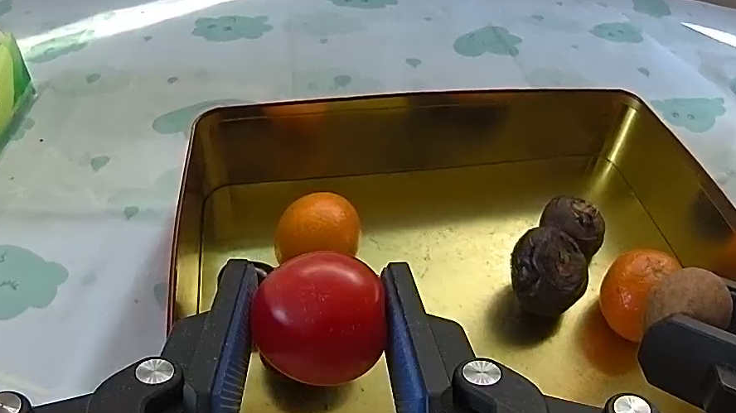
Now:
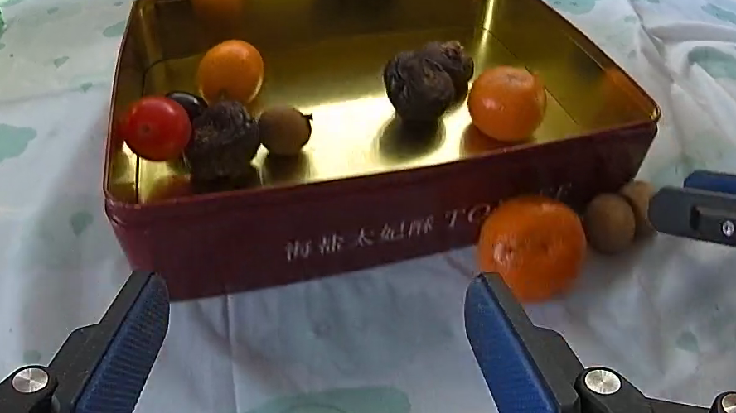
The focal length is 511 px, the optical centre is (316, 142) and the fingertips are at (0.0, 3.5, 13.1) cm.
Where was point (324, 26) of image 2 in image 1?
[420, 148]
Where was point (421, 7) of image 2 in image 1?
[536, 133]
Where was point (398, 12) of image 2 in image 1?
[508, 136]
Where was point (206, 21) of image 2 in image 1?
[281, 137]
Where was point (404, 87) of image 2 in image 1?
[537, 281]
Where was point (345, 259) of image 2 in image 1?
out of view
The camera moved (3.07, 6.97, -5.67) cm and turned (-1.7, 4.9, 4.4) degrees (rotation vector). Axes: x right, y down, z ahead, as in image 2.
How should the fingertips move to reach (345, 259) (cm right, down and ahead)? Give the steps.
Match in image 1: out of view, so can't triangulate
Depth by eye ≈ 18.6 cm
Right of the camera = (x − centre x) × depth / focal length = (345 − 316) × 18.6 / 511 = 1.1 cm
Down from the camera = (y − centre y) × depth / focal length = (259 − 142) × 18.6 / 511 = 4.3 cm
From the fingertips = (right, down, depth) − fingertips = (1.1, 4.3, 18.6) − (0.0, 3.5, 13.1) = (1.1, 0.8, 5.5) cm
Would the fingertips close on that exact spot? no
